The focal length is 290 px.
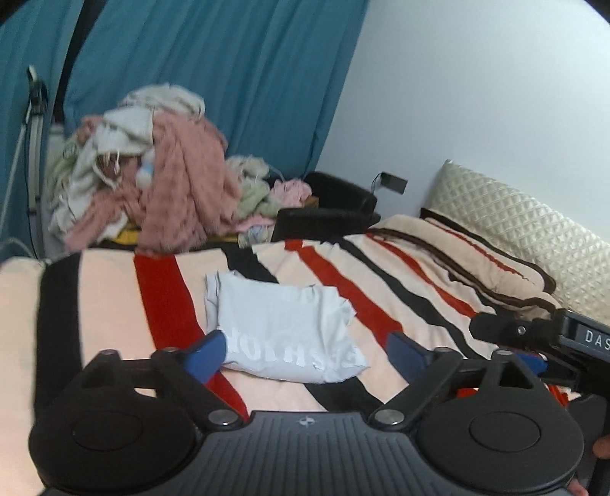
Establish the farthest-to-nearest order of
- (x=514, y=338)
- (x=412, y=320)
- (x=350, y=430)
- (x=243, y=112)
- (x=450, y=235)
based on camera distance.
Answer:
(x=243, y=112) → (x=450, y=235) → (x=412, y=320) → (x=514, y=338) → (x=350, y=430)

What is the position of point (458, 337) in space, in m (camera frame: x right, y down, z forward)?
(0.397, 0.190, 0.660)

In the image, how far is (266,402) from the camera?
36.6cm

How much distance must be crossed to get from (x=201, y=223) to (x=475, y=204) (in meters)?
1.367

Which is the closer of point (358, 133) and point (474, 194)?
point (474, 194)

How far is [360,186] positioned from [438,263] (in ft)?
3.289

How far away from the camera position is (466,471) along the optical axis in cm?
3.9

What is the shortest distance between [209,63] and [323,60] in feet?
2.880

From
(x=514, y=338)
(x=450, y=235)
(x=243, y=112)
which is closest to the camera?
(x=514, y=338)

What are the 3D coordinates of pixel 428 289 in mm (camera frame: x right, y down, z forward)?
(403, 80, 886)

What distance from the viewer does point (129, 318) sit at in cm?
38.6

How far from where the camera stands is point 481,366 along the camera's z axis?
79 mm

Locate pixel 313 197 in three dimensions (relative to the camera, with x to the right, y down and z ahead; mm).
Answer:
(41, -468, 1942)

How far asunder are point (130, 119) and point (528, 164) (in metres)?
1.984

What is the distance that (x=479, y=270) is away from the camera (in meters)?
1.000

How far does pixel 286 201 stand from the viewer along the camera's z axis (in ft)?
5.100

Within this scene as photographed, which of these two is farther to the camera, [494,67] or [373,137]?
[373,137]

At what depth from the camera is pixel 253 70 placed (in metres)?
1.414

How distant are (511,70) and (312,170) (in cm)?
168.3

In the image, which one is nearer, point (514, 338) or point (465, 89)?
point (514, 338)

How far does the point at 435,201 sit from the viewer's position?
1.488 meters

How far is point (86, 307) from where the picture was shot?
13.80 inches

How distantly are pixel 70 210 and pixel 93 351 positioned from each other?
98.3cm
